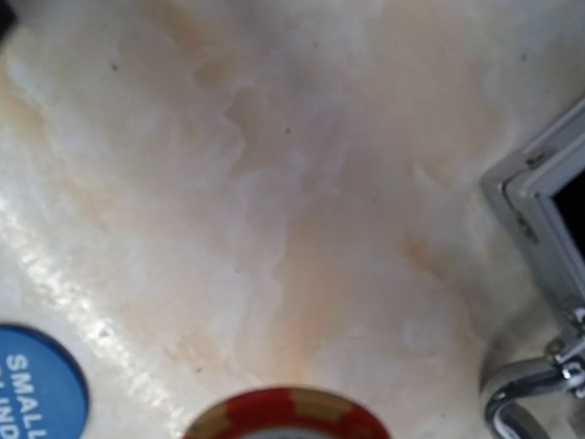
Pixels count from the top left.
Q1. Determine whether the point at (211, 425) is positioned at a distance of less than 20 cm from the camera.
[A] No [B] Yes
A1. B

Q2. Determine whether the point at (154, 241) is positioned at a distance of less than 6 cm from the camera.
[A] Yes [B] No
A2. B

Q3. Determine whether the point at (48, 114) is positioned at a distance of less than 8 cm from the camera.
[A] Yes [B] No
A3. B

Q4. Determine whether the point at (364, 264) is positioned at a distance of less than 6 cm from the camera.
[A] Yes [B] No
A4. B

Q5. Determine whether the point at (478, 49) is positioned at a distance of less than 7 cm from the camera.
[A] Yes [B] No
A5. B

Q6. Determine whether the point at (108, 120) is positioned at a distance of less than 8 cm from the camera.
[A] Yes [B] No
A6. B

